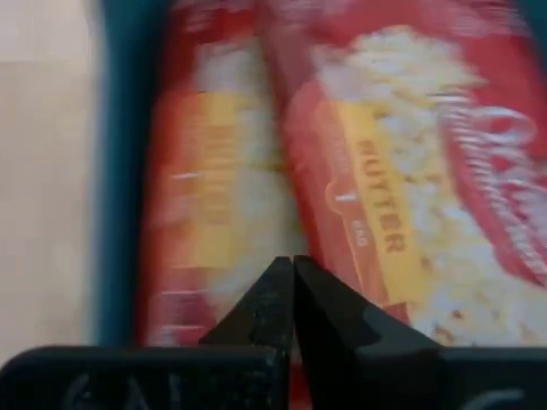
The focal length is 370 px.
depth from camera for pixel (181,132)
The camera is 11.3 cm from pixel (181,132).
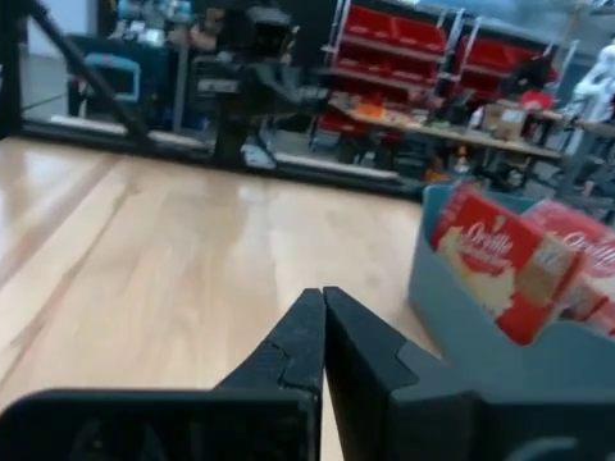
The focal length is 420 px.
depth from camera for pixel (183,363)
The camera is 29.4 cm from pixel (183,363).
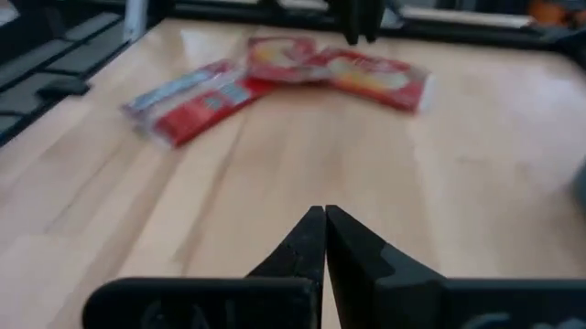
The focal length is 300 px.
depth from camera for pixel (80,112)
The camera is 33.4 cm from pixel (80,112).
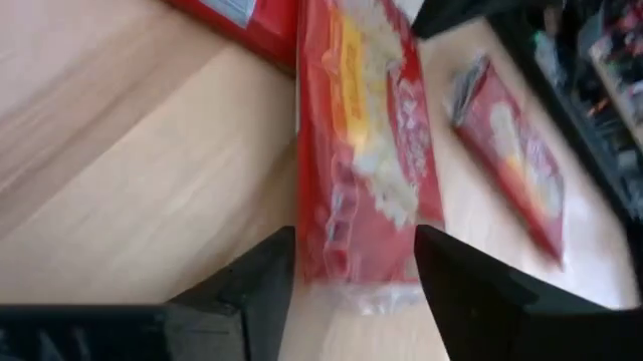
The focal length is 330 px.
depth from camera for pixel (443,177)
The camera is 18.5 cm from pixel (443,177).
